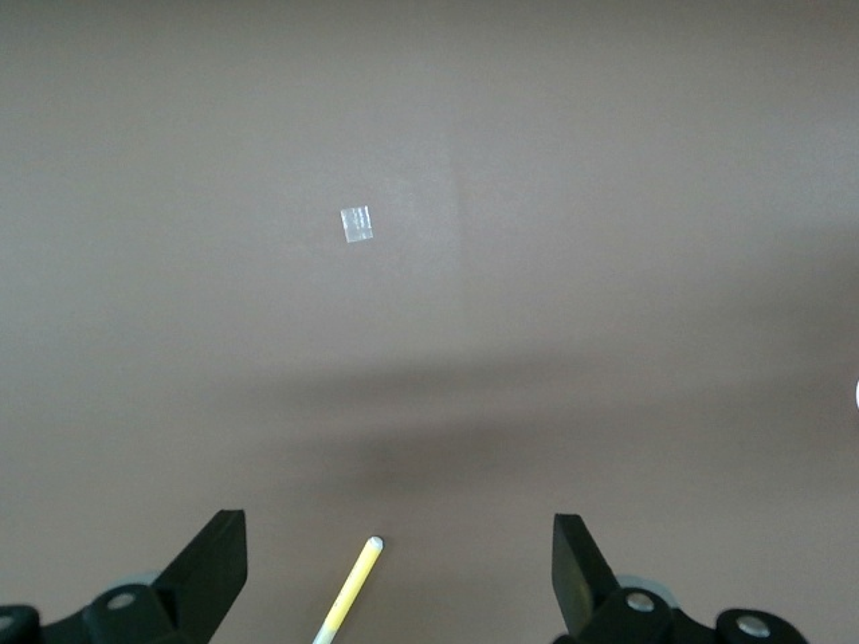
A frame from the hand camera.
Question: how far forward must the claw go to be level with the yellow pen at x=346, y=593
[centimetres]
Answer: 31

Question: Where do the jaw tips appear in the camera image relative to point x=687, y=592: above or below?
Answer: above

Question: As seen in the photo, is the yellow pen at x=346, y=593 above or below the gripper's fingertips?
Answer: below

